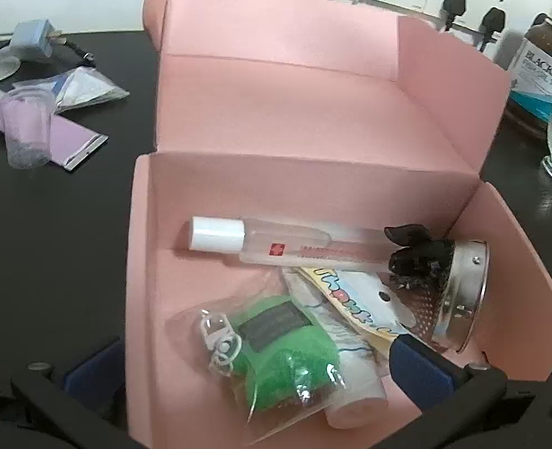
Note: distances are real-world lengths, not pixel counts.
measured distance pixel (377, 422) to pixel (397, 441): 0.10 m
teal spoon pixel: not visible
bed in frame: N
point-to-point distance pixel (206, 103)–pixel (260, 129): 0.03 m
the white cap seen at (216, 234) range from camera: 0.18 m
